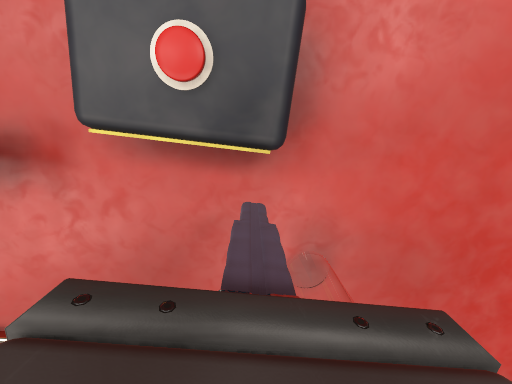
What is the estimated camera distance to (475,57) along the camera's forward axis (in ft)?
0.85

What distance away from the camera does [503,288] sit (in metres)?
0.35

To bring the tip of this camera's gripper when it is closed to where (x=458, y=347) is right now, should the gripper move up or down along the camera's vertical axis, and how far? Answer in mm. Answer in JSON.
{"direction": "down", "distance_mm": 24}

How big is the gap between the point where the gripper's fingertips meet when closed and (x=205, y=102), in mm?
109

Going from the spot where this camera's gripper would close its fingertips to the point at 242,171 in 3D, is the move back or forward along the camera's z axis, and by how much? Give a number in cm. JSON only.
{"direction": "forward", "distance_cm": 8.0}

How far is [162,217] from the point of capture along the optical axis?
30.1 centimetres

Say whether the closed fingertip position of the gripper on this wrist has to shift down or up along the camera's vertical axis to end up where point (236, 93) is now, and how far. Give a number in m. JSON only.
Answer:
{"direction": "up", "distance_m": 0.108}

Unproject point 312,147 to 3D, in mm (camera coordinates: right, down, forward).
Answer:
(71, -56, 281)

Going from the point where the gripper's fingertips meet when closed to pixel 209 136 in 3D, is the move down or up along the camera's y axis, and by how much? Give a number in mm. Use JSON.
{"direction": "up", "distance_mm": 73}

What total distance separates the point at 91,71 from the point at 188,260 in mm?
243

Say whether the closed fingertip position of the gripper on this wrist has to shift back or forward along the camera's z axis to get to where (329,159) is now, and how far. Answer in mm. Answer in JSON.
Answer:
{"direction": "forward", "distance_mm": 79}

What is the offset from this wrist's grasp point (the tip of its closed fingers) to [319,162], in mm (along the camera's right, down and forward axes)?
(85, -59, 79)

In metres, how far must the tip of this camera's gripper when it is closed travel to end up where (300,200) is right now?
0.11

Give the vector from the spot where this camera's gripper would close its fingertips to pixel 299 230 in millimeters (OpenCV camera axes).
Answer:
(64, 33, 105)

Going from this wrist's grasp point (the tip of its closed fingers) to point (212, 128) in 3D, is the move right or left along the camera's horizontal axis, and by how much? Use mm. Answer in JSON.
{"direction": "left", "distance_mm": 37}

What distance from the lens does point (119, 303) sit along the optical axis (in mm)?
64

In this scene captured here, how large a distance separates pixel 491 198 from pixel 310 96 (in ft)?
0.95

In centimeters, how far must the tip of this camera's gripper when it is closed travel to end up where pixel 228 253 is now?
9.2

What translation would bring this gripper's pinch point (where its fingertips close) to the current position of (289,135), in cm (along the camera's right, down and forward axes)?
(4.5, -9.1, 6.9)

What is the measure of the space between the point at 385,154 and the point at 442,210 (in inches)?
4.77
